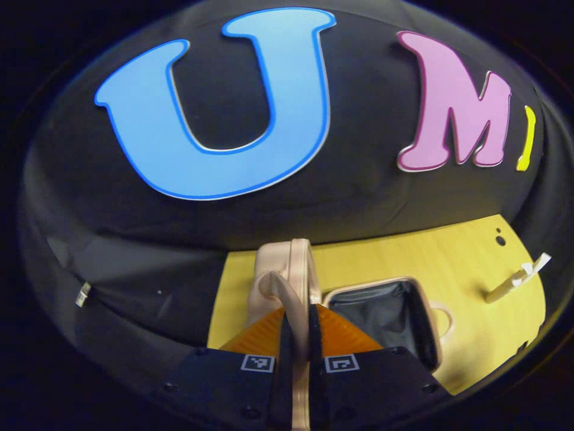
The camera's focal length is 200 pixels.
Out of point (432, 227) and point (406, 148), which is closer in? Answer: point (406, 148)
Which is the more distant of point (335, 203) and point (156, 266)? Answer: point (156, 266)
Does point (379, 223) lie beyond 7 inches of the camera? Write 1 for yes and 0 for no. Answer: 1
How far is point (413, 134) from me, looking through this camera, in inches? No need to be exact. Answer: 9
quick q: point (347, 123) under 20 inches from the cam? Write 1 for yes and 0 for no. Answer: 1
